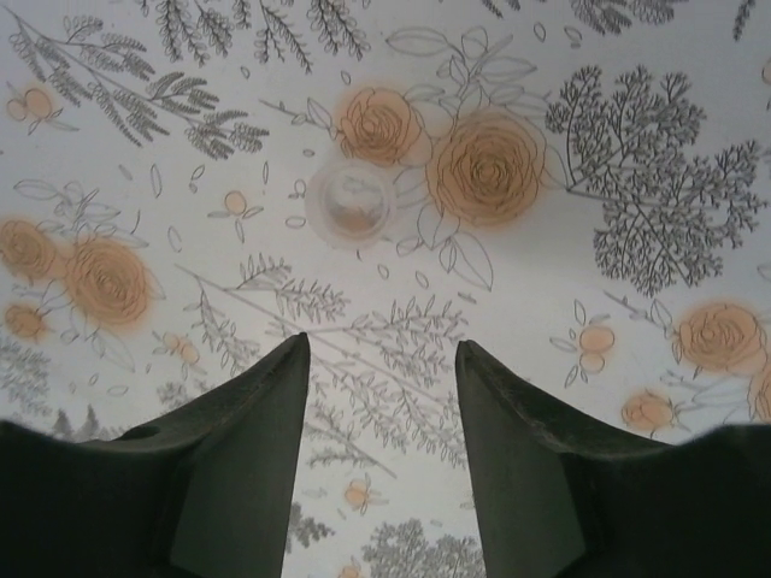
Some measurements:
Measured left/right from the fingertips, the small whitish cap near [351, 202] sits 1.3 centimetres to the left.
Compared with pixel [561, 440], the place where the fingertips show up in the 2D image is higher.
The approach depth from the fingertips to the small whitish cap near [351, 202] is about 6.0 centimetres.
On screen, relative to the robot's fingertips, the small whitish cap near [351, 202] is higher.
